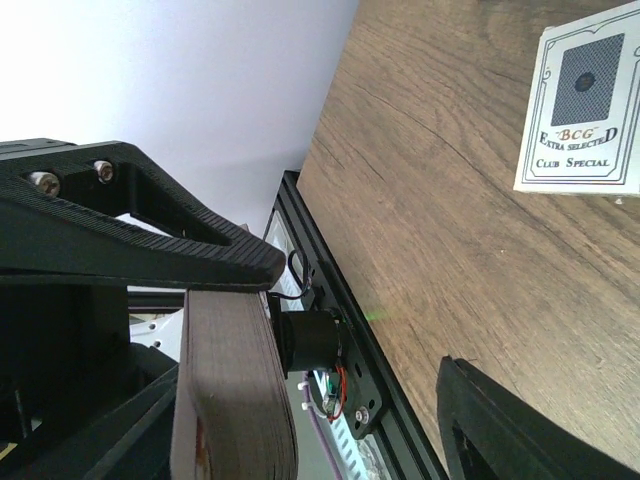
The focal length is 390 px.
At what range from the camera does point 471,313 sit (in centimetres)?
27.4

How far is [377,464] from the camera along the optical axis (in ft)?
1.155

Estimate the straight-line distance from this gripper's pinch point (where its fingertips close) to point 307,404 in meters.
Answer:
0.407

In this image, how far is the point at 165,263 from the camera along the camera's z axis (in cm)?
9.3

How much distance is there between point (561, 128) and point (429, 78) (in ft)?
0.504

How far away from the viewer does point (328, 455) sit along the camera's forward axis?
1.378 ft

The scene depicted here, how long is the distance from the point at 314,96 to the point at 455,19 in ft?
0.919

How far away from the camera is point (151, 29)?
0.449 metres

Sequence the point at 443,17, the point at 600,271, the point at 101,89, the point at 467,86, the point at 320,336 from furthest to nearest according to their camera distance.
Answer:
the point at 101,89 → the point at 320,336 → the point at 443,17 → the point at 467,86 → the point at 600,271

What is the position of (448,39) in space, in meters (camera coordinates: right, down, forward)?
(0.106, -0.163, 0.314)

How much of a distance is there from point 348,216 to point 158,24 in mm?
313

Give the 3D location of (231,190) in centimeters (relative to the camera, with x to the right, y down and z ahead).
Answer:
(-13.8, -7.9, 62.1)

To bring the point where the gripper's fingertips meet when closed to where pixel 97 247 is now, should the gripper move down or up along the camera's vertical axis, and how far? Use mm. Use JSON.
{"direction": "up", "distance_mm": 33}

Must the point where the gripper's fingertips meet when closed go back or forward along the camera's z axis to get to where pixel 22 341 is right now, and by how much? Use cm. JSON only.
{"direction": "forward", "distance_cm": 2.0}

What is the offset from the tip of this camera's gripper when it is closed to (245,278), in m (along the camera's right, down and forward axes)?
(-0.020, -0.025, 0.003)

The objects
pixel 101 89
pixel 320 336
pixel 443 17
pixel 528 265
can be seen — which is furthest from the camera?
pixel 101 89

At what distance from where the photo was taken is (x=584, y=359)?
0.204m

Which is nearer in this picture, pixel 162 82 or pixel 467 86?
pixel 467 86

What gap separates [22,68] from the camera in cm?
43.3

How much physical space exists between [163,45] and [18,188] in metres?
0.449

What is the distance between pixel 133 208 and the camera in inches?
5.09

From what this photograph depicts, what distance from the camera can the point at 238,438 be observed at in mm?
69

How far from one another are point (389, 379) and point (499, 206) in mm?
181

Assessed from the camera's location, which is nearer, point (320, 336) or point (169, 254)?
point (169, 254)

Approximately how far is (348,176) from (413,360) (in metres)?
0.215

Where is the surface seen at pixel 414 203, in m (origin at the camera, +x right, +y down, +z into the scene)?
(0.083, -0.032, 0.338)
